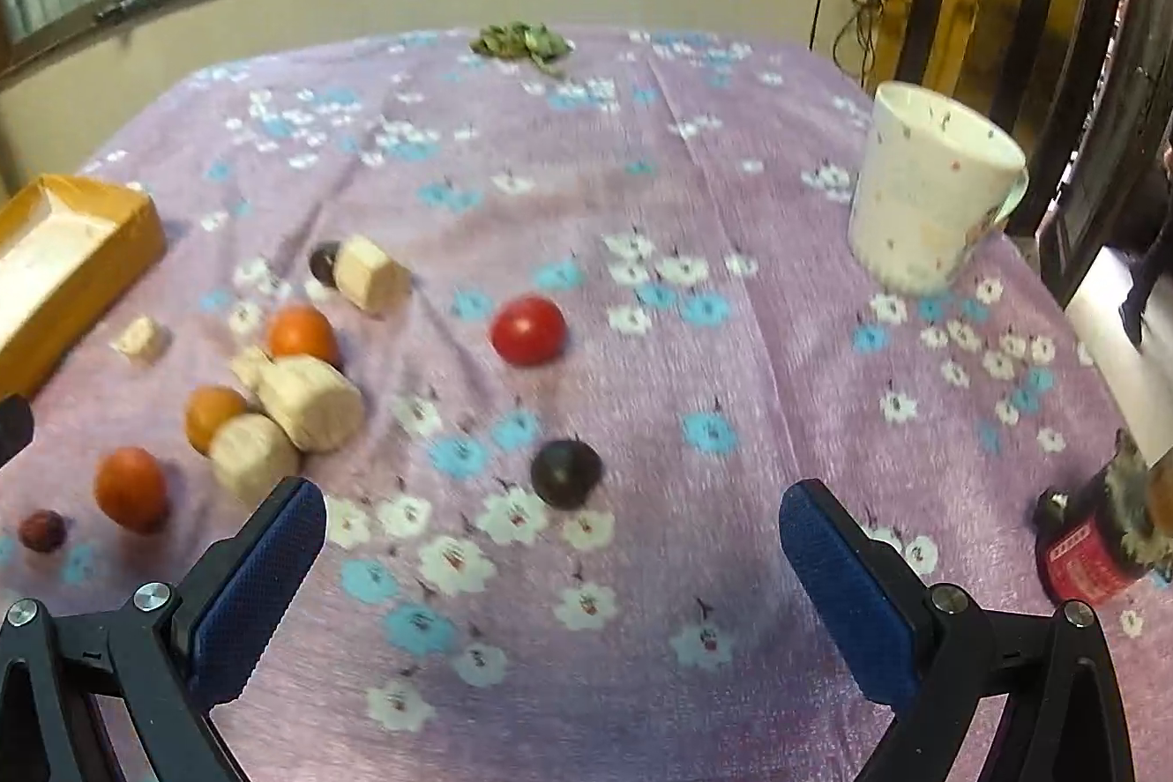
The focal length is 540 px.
Q: Would a person carrying the white printed mug over to the small dark red fruit at [531, 330] have to move it toward the right or the left side of the photo?
A: Left.
Q: Robot gripper fingers open to 0.01 m: is the small dark red fruit at [531, 330] too wide to fit between them?
A: Yes.
Q: Horizontal position check: is the dark round fruit at [564, 473] right or left of the white printed mug in the image?
A: Left.
Q: If the dark round fruit at [564, 473] were slid to the small dark red fruit at [531, 330], which way would it move in the image, down or up?
A: Up.
Q: To reach the small dark red fruit at [531, 330] in this image, which way should the white printed mug go vertically?
A: Down.
Q: In terms of width, is the dark round fruit at [564, 473] smaller than 0.011 m?
A: No.
